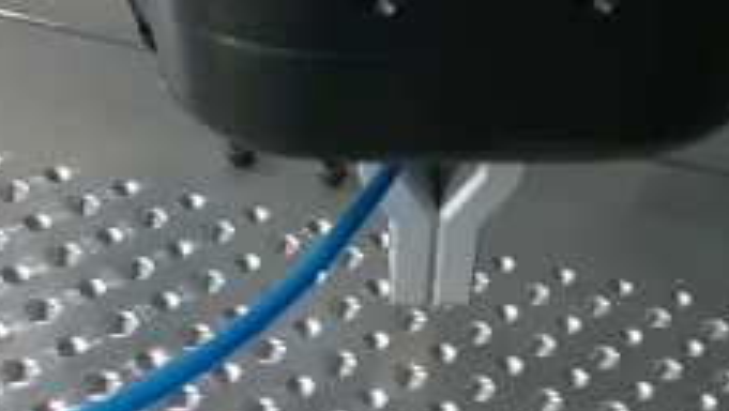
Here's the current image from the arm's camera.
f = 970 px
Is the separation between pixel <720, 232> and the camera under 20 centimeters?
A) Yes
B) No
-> B
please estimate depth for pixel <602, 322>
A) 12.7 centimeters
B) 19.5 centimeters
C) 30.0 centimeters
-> C
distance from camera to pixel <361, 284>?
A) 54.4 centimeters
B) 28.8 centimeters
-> B
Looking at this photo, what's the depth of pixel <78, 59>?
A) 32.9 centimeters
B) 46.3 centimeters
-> A
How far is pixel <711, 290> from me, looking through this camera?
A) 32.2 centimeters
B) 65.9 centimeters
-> A
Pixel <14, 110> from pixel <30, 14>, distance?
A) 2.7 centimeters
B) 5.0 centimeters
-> B
